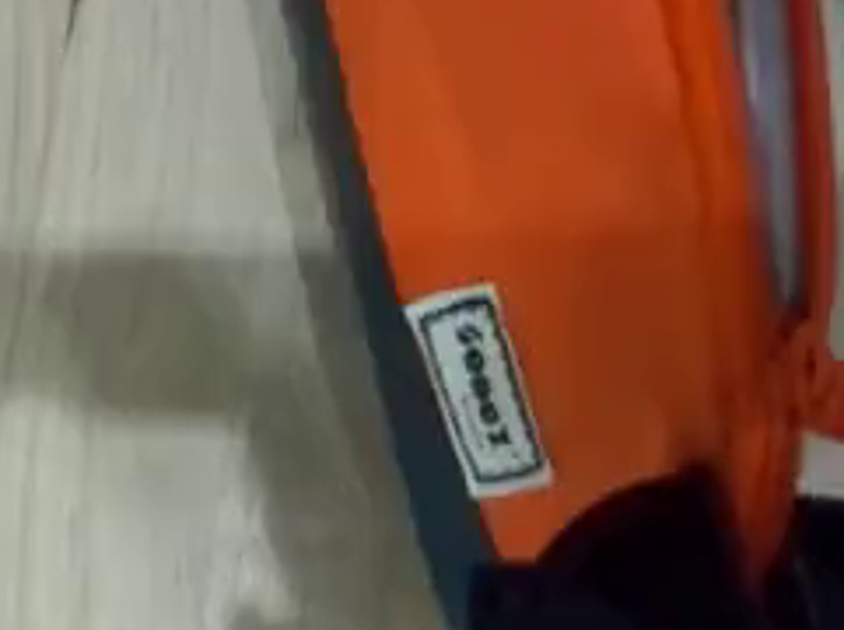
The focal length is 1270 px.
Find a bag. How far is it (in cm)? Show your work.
Position in the image: (555, 187)
Edges: (380, 232), (828, 91)
Apparent size = √((828 − 380)² + (232 − 91)²) = 470 px
Physical size ≈ 7.3 cm
Depth = focal length × physical size ÷ apparent size = 1270 × 7.3 ÷ 470 = 19.7 cm
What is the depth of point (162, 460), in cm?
26.4
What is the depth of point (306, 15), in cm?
27.0
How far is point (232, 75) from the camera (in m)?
0.267
